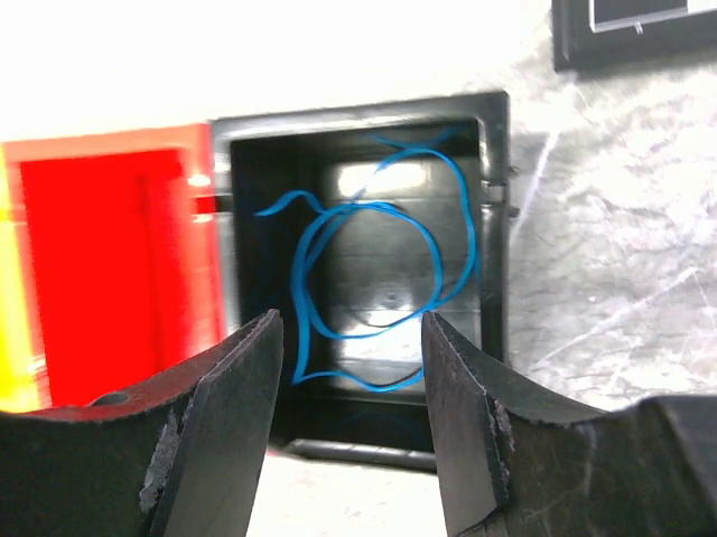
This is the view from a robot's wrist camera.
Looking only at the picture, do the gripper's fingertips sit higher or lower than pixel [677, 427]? higher
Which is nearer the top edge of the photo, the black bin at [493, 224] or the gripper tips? the black bin at [493, 224]
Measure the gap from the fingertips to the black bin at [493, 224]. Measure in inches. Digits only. 2.4
